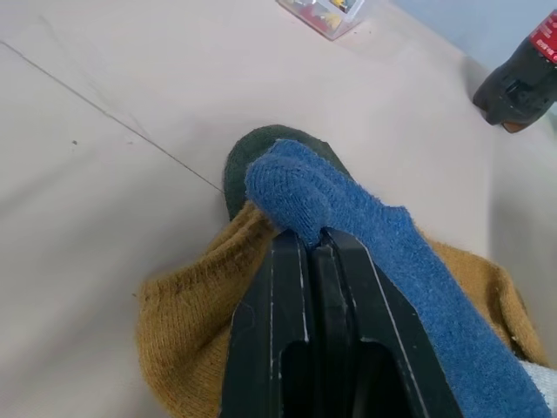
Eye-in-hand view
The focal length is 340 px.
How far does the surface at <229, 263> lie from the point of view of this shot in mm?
approximately 115 mm
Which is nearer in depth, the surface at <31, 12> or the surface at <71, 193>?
the surface at <71, 193>
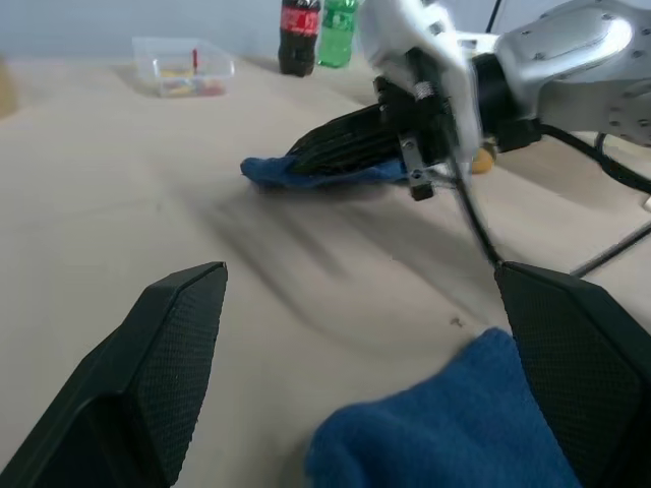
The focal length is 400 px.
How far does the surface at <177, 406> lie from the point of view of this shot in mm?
approximately 71 mm
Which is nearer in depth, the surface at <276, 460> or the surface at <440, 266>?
the surface at <276, 460>
